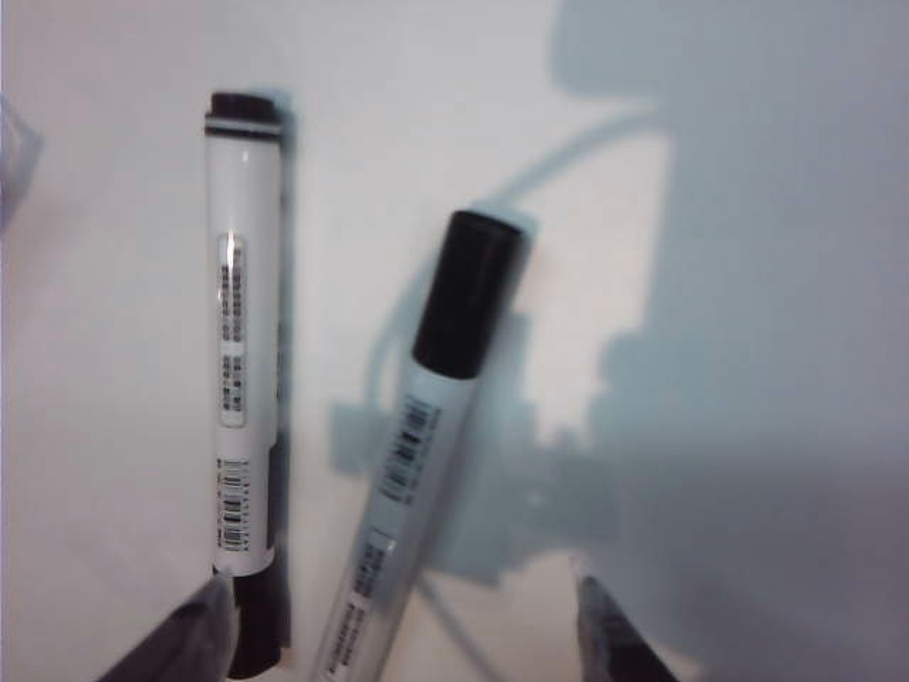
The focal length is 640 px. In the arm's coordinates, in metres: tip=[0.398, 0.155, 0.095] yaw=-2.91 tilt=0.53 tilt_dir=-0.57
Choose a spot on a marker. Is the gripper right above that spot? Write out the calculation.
Marker: pixel (480, 245)
Where the gripper would land: (511, 473)
Error right in the image ≈ -0.003 m
Error up in the image ≈ 0.050 m
Image right, in the arm's axes = (cos(yaw), sin(yaw)) = (cos(-2.91), sin(-2.91)) = (-0.973, -0.230)
Image up, in the arm's axes = (-sin(yaw), cos(yaw)) = (0.230, -0.973)
Move = error right × image right + error up × image up = -0.003 × (-0.973, -0.230) + 0.050 × (0.230, -0.973) = (0.014, -0.048) m
New position = tip + move = (0.398, 0.155) + (0.014, -0.048) = (0.412, 0.107) m
Distance to move = √(0.014² + (-0.048)²) = 0.050 m
Lined up (within 0.02 m)? 0.050 ≥ 0.02, so no
